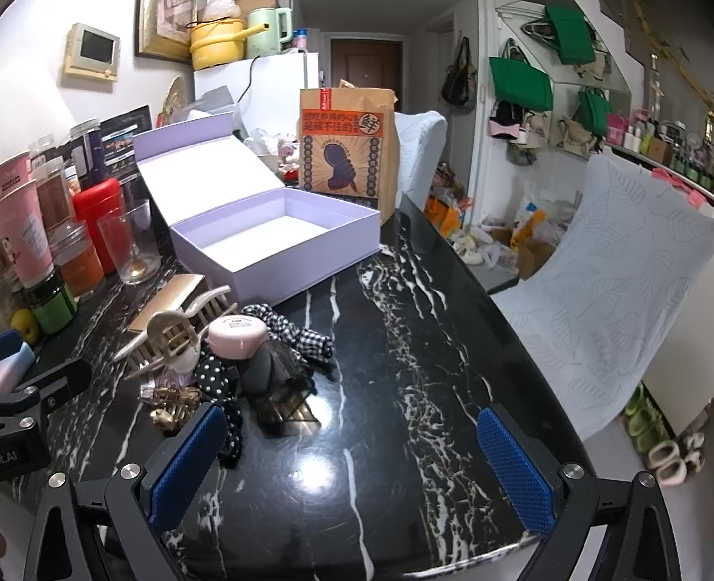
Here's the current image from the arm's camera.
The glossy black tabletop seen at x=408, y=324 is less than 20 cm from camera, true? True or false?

False.

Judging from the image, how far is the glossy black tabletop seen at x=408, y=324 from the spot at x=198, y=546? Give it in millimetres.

approx 261 mm

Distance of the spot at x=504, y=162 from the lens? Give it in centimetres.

Estimated at 185.7 cm.

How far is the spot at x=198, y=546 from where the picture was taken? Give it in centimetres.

11.7 cm, roughly.

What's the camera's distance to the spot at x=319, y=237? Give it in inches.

Roughly 13.1 in.

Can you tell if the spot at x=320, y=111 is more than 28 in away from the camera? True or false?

False.

